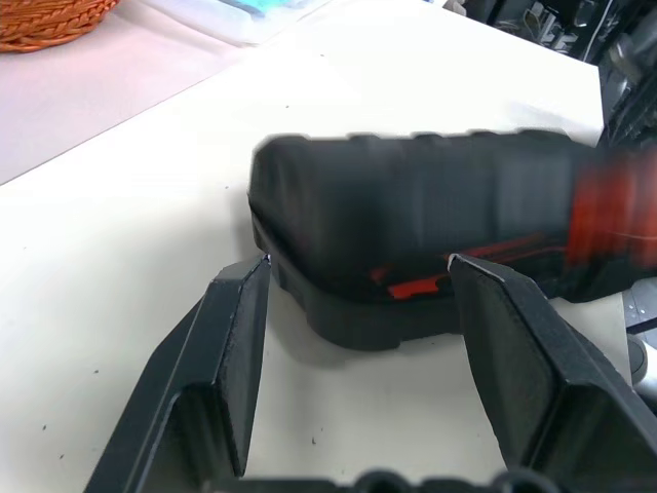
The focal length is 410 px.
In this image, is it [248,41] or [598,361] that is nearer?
[598,361]

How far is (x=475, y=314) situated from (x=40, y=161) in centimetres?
25.2

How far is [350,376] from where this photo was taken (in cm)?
17.3

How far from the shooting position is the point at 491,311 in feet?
0.262

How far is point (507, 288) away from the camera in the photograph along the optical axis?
0.075 meters

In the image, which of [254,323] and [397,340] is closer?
[254,323]

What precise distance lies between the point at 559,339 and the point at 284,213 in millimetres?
118

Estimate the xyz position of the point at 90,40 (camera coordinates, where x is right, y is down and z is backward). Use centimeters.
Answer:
(-20.6, -18.2, -35.0)

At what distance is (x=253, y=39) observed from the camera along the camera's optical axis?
1.354 ft

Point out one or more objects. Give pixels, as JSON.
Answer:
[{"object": "case", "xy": [411, 216]}]

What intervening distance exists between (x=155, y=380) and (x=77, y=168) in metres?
0.216

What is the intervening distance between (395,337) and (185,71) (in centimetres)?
29.9

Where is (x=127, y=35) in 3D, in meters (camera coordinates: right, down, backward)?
(-0.184, -0.197, -0.371)

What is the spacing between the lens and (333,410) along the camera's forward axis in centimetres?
16.3

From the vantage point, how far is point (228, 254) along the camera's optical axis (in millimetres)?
203

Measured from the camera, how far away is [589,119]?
482 mm

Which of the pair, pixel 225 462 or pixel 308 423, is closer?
pixel 225 462

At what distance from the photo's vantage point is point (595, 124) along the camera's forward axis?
475 mm
